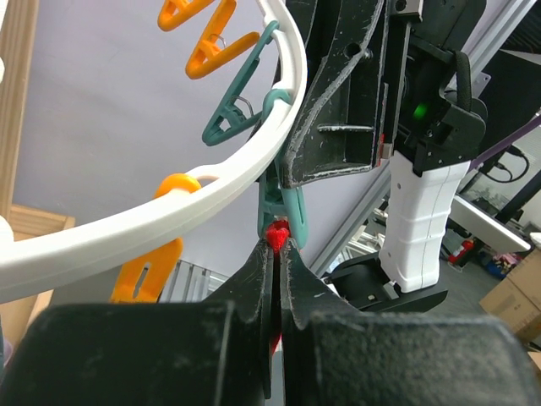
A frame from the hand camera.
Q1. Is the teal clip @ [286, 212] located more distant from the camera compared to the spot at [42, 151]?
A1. no

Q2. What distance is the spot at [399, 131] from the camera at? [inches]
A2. 12.2 inches.

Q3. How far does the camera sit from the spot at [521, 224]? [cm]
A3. The depth is 397.0 centimetres.

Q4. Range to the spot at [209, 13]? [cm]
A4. Roughly 49.2 centimetres.

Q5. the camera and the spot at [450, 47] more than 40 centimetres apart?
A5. no

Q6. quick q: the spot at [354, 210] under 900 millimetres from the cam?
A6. yes

